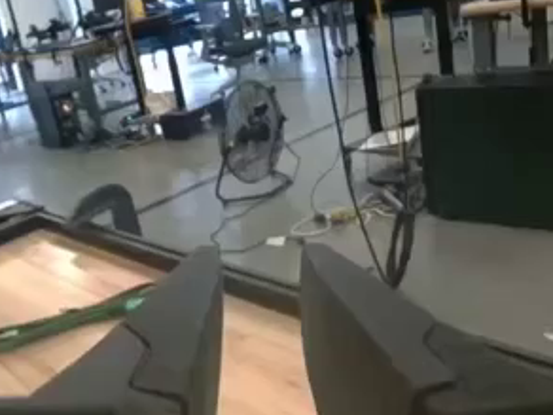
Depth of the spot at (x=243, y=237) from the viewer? 9.2 ft.
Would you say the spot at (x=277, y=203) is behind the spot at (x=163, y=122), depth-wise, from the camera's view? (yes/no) No.
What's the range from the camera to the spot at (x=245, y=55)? 17.6 ft.
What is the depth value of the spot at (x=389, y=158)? 10.5 ft.
